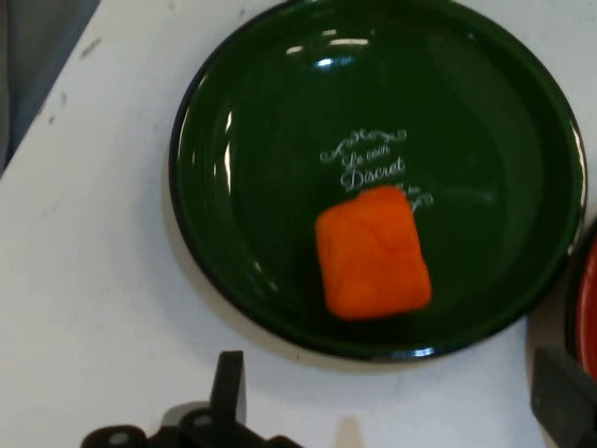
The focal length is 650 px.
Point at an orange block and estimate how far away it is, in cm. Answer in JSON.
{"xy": [373, 266], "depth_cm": 31.0}
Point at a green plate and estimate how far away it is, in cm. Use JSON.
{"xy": [266, 160], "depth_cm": 38.7}
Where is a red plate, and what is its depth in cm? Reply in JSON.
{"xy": [593, 310], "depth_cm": 31.3}
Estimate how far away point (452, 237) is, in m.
0.366
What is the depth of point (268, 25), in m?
0.391
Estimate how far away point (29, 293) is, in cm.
36.3
